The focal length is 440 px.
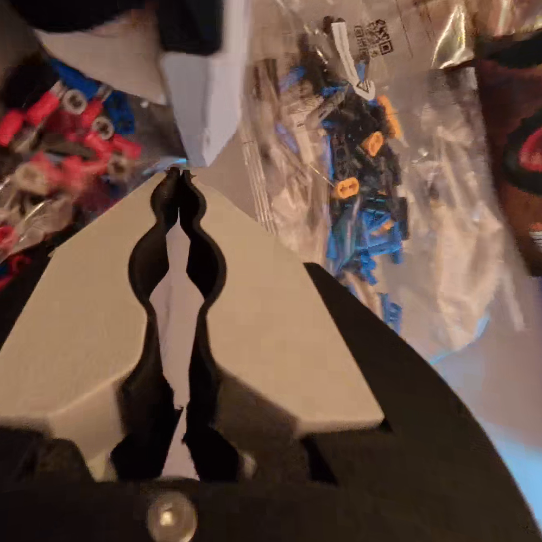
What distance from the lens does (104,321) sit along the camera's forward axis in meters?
0.08

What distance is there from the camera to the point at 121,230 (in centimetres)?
9.7

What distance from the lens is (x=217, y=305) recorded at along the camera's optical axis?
8.4 centimetres

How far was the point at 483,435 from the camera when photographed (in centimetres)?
7.4

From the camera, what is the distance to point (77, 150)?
0.12m

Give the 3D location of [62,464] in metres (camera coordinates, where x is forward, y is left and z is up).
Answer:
(0.056, 0.028, -0.025)

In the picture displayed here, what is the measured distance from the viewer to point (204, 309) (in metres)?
0.08

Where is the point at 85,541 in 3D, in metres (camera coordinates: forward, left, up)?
(0.048, 0.021, -0.029)

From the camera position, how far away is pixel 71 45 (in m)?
0.10

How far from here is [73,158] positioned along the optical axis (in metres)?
0.12

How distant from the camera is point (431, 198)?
268mm
